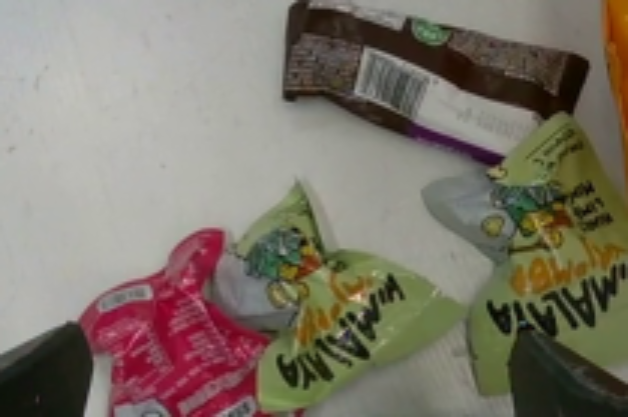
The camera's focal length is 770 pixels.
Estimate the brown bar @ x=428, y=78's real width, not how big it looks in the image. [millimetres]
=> about 49 mm
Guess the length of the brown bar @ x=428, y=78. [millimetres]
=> about 117 mm
